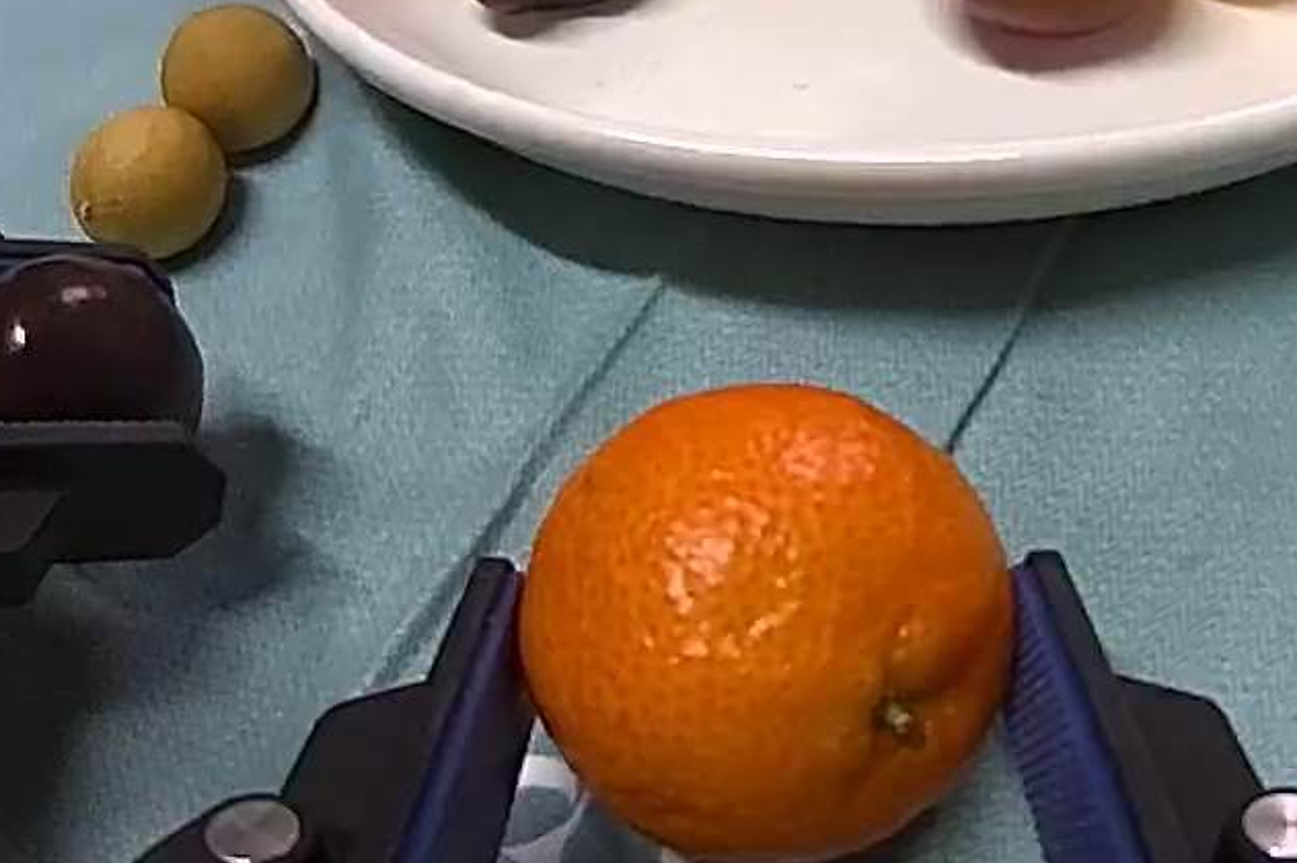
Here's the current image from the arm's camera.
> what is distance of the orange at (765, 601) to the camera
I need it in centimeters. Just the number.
10.0
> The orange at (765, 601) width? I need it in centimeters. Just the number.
4.3
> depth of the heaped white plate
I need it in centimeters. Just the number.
19.5
